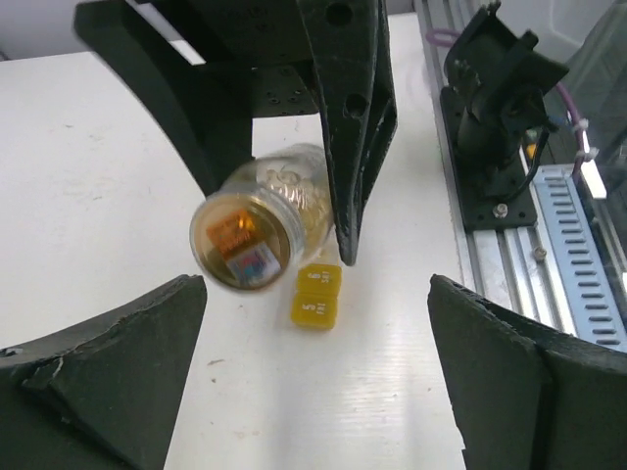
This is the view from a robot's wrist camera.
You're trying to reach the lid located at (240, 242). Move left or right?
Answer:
I'd say left.
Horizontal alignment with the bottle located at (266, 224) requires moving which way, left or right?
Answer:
Hmm, left.
